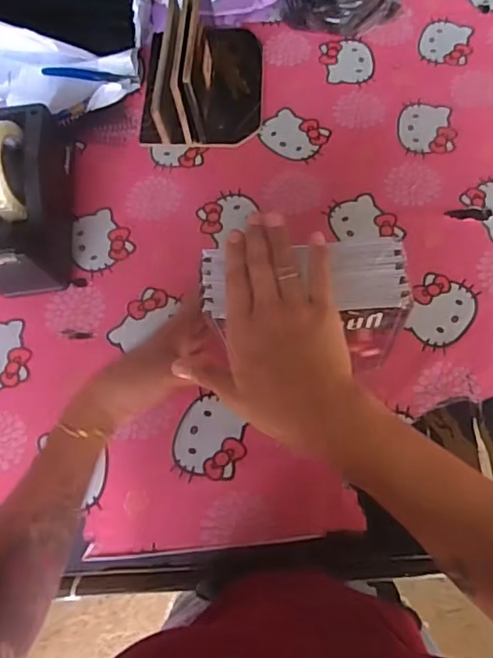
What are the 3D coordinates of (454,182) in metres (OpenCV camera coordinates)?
(0.260, -0.183, 0.663)

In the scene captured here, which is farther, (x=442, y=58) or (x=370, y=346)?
(x=442, y=58)

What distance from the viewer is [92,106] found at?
0.723 m

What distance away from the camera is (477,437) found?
22.58 inches

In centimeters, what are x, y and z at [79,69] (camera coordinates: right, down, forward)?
(-23.2, -36.1, 75.0)

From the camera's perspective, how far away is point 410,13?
0.752 m

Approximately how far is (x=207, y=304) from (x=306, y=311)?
8.0 cm

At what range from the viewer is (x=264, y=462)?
0.580m

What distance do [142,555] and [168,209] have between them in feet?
1.256

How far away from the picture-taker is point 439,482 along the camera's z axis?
0.345 m

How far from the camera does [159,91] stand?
65.0 centimetres

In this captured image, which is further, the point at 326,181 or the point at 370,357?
the point at 326,181

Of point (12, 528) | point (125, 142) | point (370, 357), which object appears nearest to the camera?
point (12, 528)

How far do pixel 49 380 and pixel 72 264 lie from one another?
0.138m

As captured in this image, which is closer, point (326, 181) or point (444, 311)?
point (444, 311)

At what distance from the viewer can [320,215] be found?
66.2cm

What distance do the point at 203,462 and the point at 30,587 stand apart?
19.6 centimetres

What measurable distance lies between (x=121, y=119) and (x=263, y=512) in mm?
529

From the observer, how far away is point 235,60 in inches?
29.23

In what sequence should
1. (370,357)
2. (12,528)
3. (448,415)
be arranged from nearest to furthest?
1. (12,528)
2. (370,357)
3. (448,415)

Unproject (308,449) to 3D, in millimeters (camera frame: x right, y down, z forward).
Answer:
(40, 75, 362)

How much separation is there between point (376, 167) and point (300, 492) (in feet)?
1.303

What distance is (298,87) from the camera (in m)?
0.732
